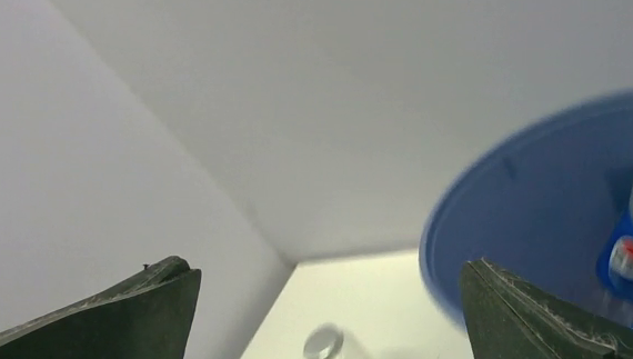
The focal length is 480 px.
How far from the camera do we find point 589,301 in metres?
0.413

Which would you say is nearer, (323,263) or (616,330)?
(616,330)

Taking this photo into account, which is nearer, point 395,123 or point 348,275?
point 395,123

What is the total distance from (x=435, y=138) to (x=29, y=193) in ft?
2.025

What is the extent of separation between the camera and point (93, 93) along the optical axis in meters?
0.857

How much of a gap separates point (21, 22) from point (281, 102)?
1.439 feet

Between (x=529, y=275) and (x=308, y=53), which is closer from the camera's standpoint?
(x=529, y=275)

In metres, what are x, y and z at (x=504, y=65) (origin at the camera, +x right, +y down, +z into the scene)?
(0.222, -0.134, 0.565)

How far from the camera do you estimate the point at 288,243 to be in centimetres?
101.6

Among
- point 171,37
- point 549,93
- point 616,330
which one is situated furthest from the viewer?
point 171,37

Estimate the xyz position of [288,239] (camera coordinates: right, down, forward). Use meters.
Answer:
(-0.058, 0.126, 1.004)

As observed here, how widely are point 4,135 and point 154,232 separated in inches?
10.86

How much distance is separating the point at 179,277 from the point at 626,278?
1.233ft

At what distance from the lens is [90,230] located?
0.804m

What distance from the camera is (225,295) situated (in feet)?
3.129

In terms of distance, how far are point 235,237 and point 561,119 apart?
28.52 inches

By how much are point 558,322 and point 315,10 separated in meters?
0.603

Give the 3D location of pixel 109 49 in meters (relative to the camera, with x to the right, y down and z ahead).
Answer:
(-0.361, -0.226, 0.870)

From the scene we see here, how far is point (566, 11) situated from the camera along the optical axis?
49.8 centimetres

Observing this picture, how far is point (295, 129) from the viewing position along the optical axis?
792 mm

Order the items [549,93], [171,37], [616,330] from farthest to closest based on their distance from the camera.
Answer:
[171,37] > [549,93] > [616,330]

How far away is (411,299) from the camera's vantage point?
74.7 cm

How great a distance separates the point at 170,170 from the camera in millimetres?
929
